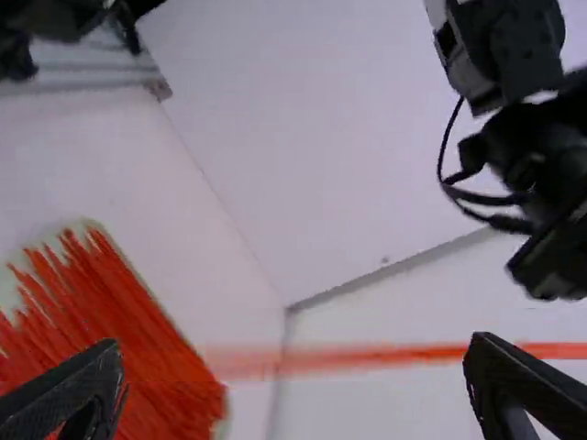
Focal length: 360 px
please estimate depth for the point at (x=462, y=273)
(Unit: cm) 84.0 centimeters.
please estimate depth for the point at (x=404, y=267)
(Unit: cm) 94.8 centimeters.
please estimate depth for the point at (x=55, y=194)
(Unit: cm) 44.0 centimeters.
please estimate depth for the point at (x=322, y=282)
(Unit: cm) 98.2 centimeters.
